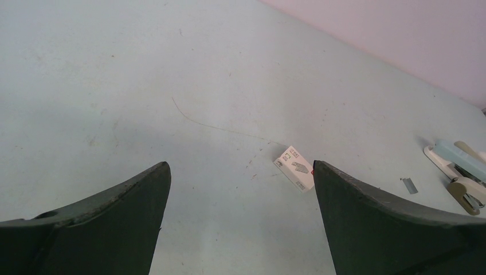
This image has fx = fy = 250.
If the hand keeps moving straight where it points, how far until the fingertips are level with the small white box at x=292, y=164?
around 87 mm

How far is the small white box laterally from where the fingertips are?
62 mm to the right

